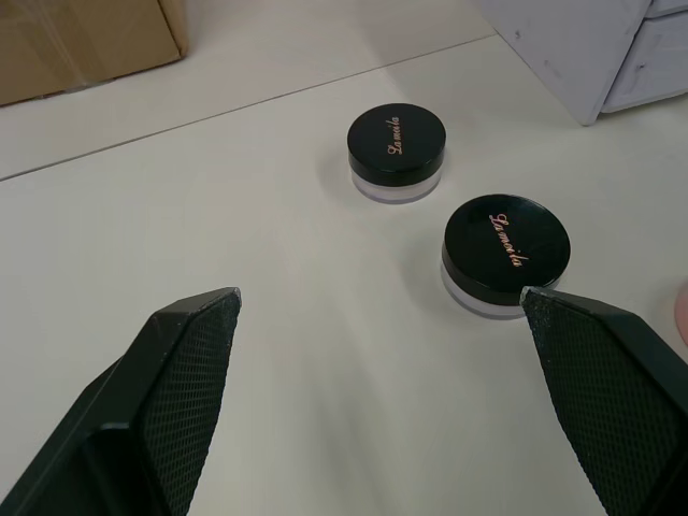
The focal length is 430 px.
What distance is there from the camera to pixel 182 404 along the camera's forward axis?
0.222 feet

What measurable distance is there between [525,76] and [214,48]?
244mm

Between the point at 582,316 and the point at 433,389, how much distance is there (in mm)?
104

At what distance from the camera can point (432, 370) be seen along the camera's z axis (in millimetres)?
178

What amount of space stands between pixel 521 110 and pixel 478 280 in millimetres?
145

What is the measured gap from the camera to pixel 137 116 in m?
0.315

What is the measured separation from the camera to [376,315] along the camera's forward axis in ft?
0.647

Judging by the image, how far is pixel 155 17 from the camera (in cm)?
30.7

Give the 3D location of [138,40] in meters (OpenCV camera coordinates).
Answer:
(-0.150, -0.159, 0.314)

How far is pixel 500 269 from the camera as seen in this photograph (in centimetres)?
17.4

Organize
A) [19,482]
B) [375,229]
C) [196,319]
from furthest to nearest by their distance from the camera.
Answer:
[375,229] > [196,319] > [19,482]

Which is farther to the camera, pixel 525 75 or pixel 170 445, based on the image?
pixel 525 75

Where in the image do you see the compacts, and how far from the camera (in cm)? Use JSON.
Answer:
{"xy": [506, 253], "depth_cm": 17.7}

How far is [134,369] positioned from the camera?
63mm

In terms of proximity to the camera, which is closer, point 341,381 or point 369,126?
point 341,381

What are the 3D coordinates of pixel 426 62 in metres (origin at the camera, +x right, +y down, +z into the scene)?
(0.062, -0.136, 0.299)

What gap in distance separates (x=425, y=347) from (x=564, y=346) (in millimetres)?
103

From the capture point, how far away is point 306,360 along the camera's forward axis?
0.189 m
